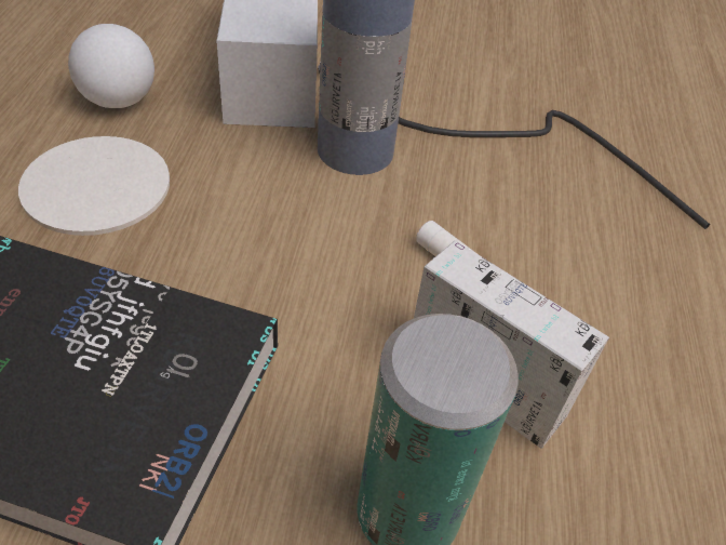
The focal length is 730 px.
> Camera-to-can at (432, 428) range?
10.4 inches
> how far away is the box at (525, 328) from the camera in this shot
14.3 inches
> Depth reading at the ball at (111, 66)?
21.2 inches
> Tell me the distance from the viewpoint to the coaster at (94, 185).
20.3 inches
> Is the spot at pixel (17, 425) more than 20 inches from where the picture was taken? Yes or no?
No
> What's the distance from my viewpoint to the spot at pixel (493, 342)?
11.2 inches
